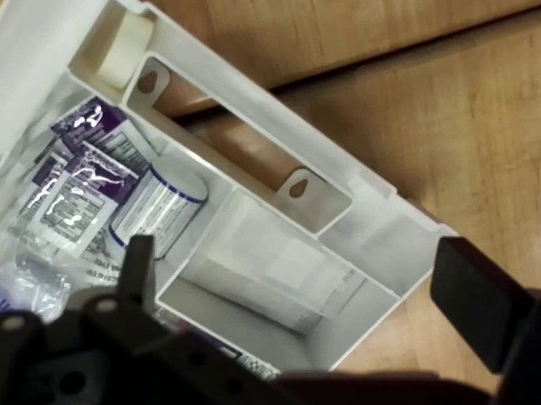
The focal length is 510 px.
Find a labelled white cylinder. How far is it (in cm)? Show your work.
Position in the image: (169, 196)
Opposite edges: (129, 198), (180, 233)
Apparent size = √((180 − 129)² + (233 − 198)²) = 62 px
True size ≈ 3.0 cm
Distance = focal length × true size ÷ apparent size = 510 × 3.0 ÷ 62 = 24.7 cm
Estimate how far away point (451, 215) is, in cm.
28.4
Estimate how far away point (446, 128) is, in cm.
26.5
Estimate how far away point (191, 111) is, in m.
0.259
